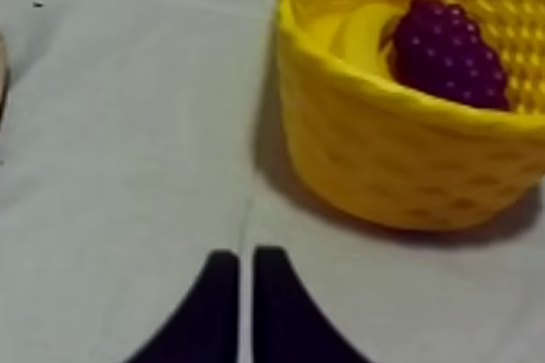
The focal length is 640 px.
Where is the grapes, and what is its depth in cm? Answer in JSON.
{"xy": [449, 53], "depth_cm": 39.3}
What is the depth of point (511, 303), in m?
0.316
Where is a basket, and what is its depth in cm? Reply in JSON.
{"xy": [390, 159], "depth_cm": 28.8}
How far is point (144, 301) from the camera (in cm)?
29.1
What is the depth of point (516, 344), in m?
0.298
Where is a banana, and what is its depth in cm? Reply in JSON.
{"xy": [355, 36], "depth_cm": 41.6}
